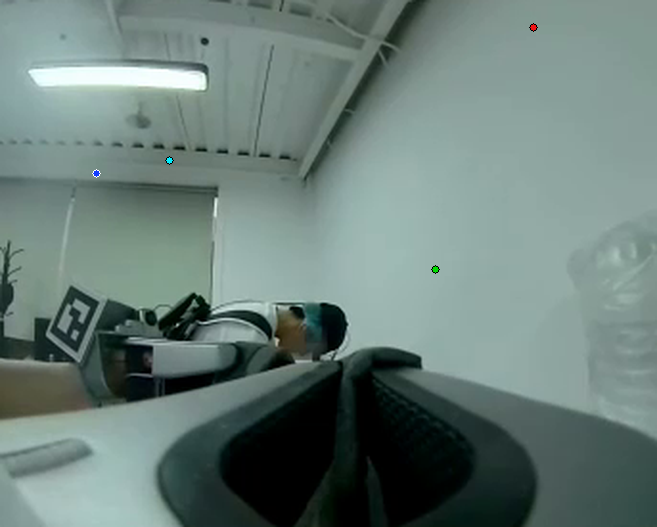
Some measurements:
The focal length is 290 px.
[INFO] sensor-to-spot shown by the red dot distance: 1.9 ft
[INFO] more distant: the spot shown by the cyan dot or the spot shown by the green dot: the spot shown by the cyan dot
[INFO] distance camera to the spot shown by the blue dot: 8.8 ft
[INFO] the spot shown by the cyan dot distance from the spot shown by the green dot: 9.7 ft
